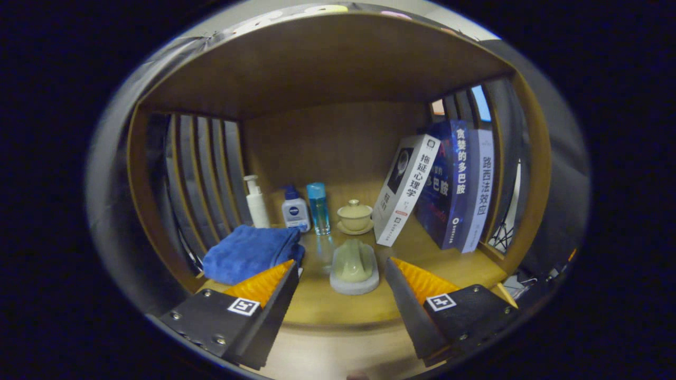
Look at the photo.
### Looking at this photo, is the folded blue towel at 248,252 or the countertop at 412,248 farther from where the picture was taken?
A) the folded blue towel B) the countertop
B

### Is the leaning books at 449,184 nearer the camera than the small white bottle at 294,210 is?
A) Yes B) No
A

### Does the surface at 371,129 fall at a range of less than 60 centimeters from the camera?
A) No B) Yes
B

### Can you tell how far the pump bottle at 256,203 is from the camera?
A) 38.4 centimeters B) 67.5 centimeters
A

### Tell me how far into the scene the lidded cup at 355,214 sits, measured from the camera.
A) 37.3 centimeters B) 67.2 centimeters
A

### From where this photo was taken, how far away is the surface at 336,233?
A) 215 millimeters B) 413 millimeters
B

